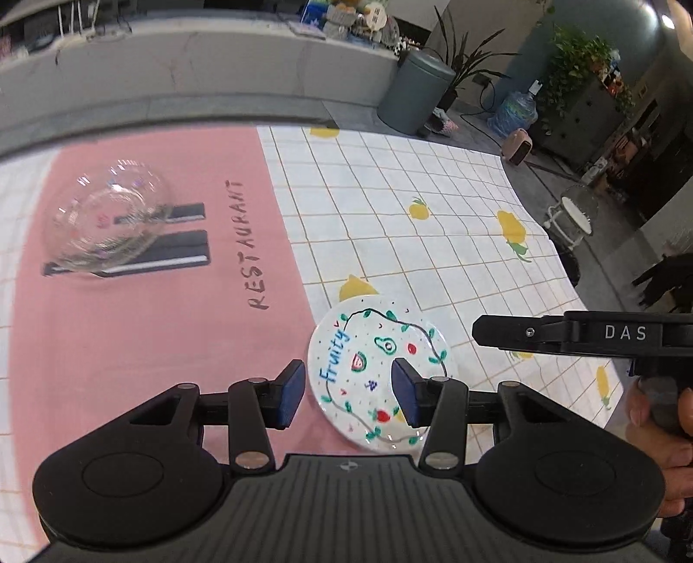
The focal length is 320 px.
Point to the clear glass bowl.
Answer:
[108, 219]

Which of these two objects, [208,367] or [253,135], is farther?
[253,135]

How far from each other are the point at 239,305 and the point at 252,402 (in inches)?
7.77

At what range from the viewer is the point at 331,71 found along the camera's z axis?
1.24 meters

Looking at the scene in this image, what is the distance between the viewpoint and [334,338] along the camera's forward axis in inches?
10.96

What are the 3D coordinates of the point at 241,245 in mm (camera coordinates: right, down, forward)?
(-103, -42, 302)

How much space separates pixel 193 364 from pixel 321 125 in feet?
4.11

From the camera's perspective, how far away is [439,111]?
151.4 cm

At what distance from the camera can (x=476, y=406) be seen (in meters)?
0.09

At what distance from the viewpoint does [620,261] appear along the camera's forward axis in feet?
6.61

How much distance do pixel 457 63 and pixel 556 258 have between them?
59.03 inches

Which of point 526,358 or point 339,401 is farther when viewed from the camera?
point 526,358

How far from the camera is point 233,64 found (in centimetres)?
103.6

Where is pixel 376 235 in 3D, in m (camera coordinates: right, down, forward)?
(0.034, -0.063, 0.376)

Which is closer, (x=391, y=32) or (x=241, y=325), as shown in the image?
(x=241, y=325)

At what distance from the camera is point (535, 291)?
45.2 cm

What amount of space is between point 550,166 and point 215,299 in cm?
298.0

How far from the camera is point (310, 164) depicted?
409mm
